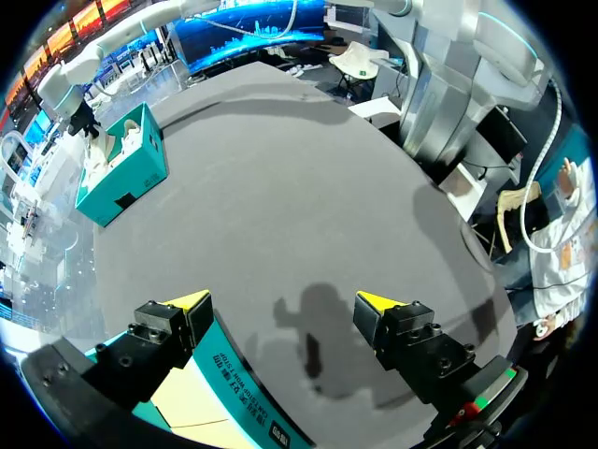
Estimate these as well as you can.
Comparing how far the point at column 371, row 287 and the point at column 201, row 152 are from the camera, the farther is the point at column 201, row 152.
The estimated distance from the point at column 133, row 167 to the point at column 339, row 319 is 59.5 centimetres.
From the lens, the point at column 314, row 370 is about 28.0 centimetres away.
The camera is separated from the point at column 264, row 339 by 30.9 centimetres.
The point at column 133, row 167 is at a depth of 37.6 centimetres.
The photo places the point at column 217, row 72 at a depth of 238.2 centimetres.
